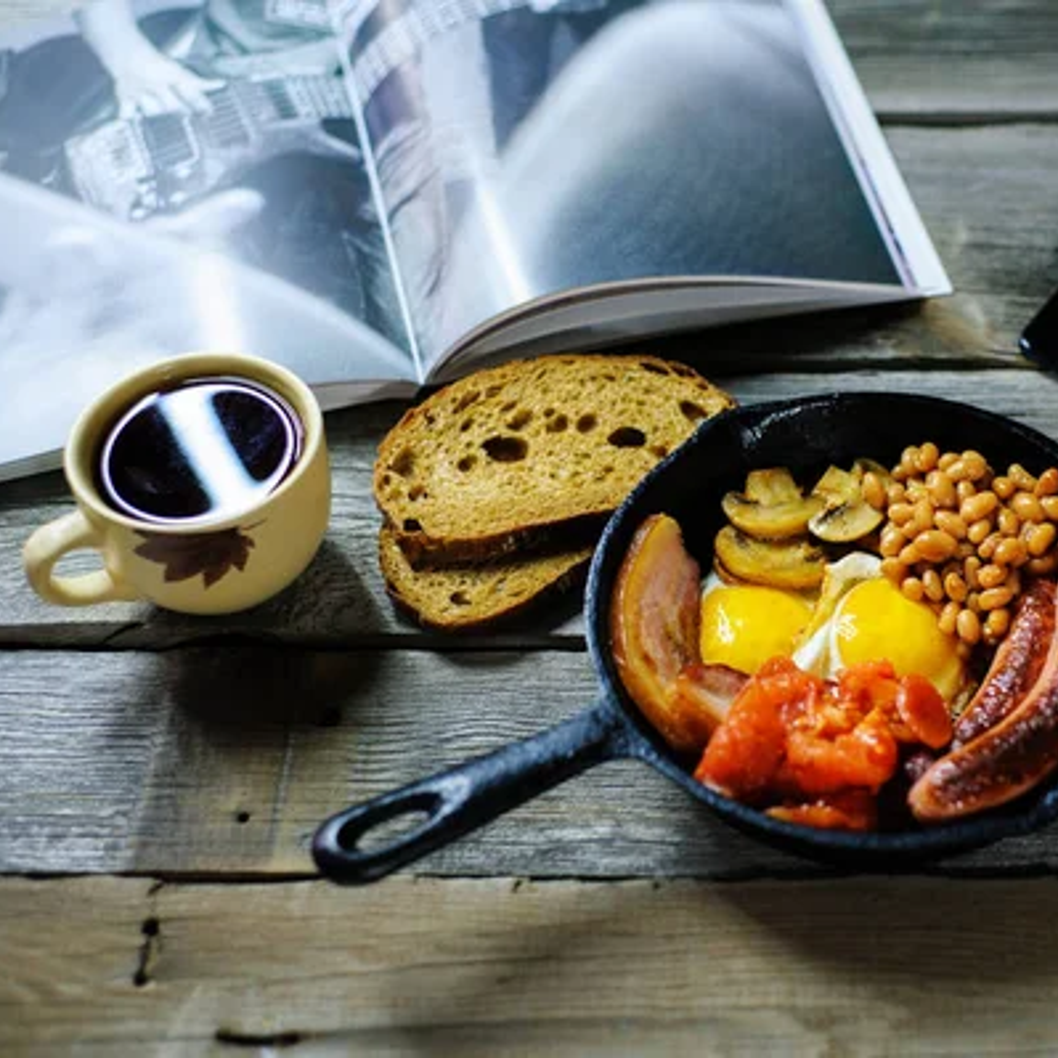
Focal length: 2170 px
What is the length of the crust of bread at (x=531, y=452) at its widest or tallest, whichever is longer?
13.5 cm.
Exceeds 5 cm in width: the coffee cup? Answer yes or no.
Yes.
Find the distance between the coffee cup and the camera.
75.2 cm.
What's the depth of the crust of bread at (x=531, y=452) in this frame?
83.1 cm.
